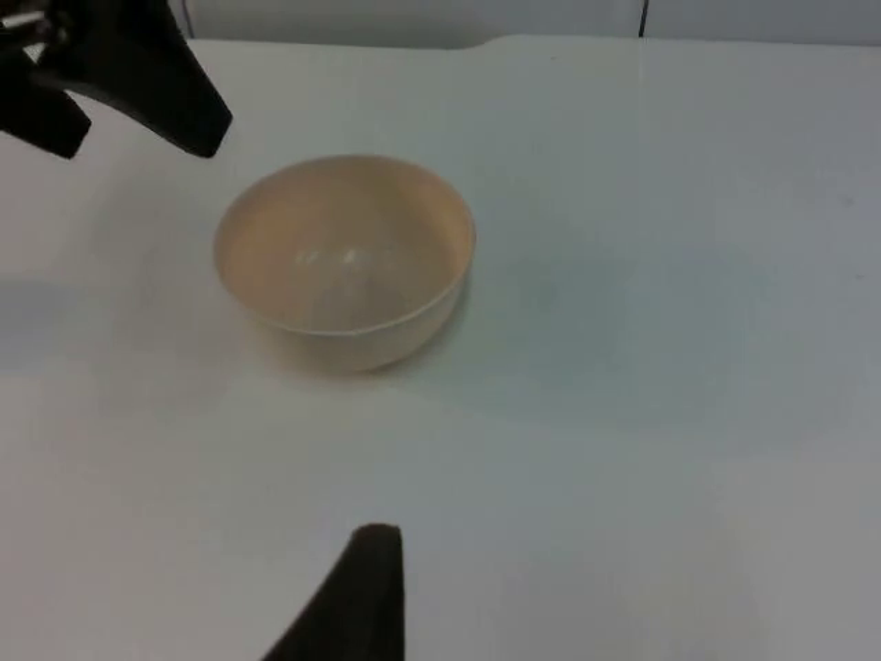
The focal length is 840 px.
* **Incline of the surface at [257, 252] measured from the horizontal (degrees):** 73
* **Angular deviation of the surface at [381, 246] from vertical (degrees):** 18
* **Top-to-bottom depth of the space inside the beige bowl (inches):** 2.7
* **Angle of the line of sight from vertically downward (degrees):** 42
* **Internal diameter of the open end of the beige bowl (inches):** 5.2
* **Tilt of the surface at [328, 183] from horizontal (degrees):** 78
